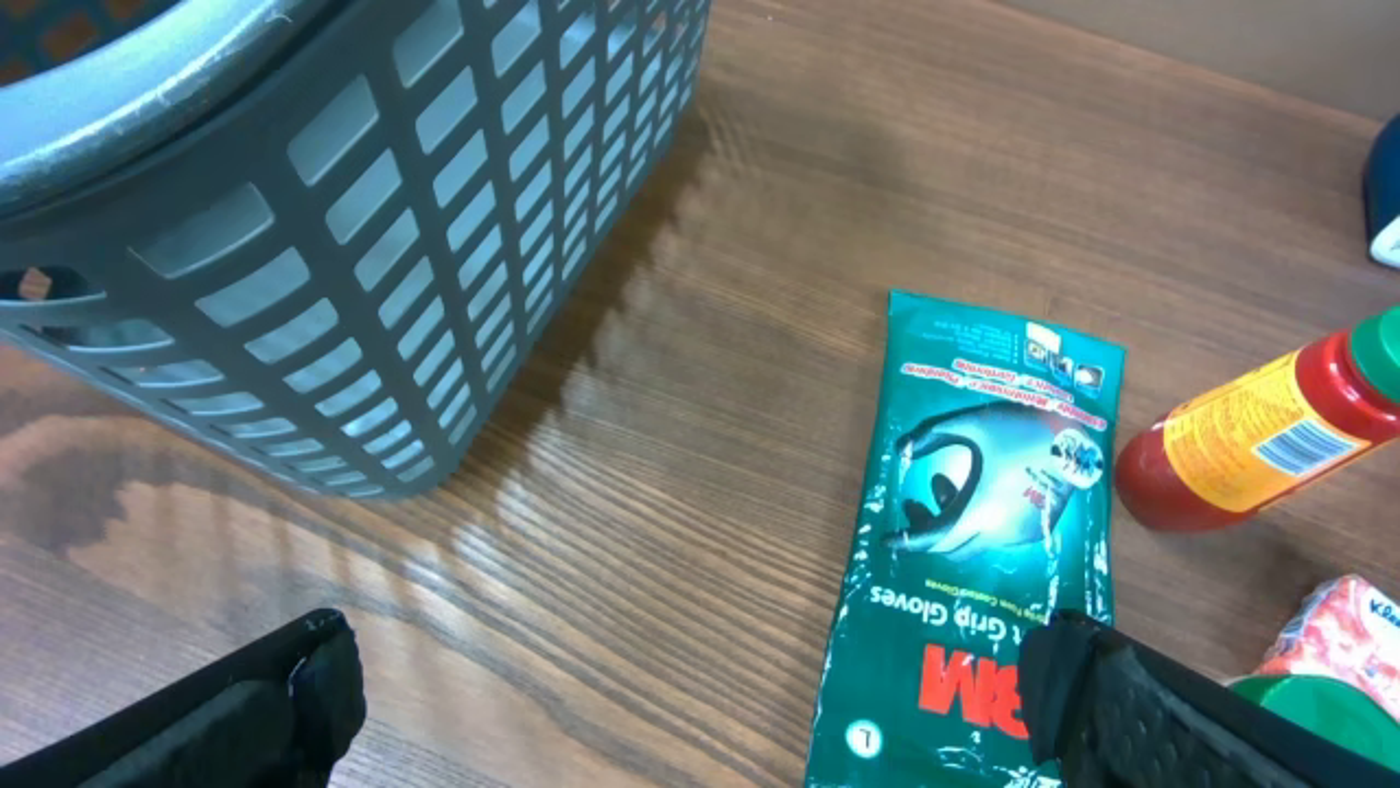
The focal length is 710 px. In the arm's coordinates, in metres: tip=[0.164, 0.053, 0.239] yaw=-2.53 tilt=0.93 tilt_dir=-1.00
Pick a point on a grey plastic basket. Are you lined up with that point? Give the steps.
Grey plastic basket: pixel (298, 250)
Going straight down, the gripper lands at: (662, 727)
Gap right in the image ~ -0.094 m
Gap up in the image ~ 0.093 m
Image right, in the arm's axes = (cos(yaw), sin(yaw)) = (cos(-2.53), sin(-2.53)) = (-0.819, -0.574)
Image up, in the arm's axes = (-sin(yaw), cos(yaw)) = (0.574, -0.819)
Move = gap right * image right + gap up * image up = -0.094 * (-0.819, -0.574) + 0.093 * (0.574, -0.819) = (0.130, -0.022) m
New position = tip + move = (0.164, 0.053) + (0.130, -0.022) = (0.294, 0.031) m
Length of the move = sqrt(0.130**2 + (-0.022)**2) = 0.132 m
Lined up (within 0.02 m)? 0.132 >= 0.02, so no
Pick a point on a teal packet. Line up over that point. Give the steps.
Teal packet: pixel (978, 546)
Going straight down, the gripper lands at: (662, 727)
Gap right in the image ~ 0.155 m
Gap up in the image ~ 0.085 m
Image right, in the arm's axes = (cos(yaw), sin(yaw)) = (cos(-2.53), sin(-2.53)) = (-0.819, -0.574)
Image up, in the arm's axes = (-sin(yaw), cos(yaw)) = (0.574, -0.819)
Move = gap right * image right + gap up * image up = 0.155 * (-0.819, -0.574) + 0.085 * (0.574, -0.819) = (-0.078, -0.159) m
New position = tip + move = (0.164, 0.053) + (-0.078, -0.159) = (0.086, -0.106) m
Length of the move = sqrt((-0.078)**2 + (-0.159)**2) = 0.177 m
Lined up before moving (within 0.02 m)? 0.177 >= 0.02, so no
